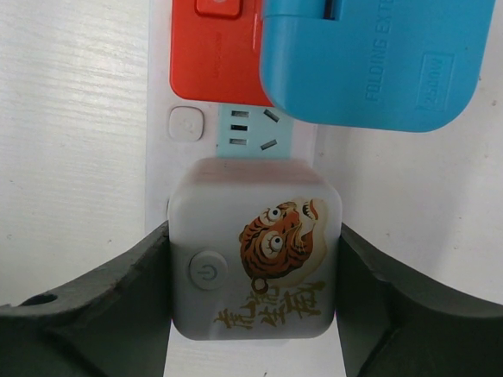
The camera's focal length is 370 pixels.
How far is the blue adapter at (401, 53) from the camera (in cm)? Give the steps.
True size ≈ 6.5 cm
Edges: (261, 53), (482, 53)
Size in the image = 482 − 261 = 221 px
Depth = focal length × true size / size in the image = 370 × 6.5 / 221 = 10.9 cm
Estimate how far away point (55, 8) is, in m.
0.18
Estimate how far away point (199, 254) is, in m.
0.12
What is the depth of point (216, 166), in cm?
14.1
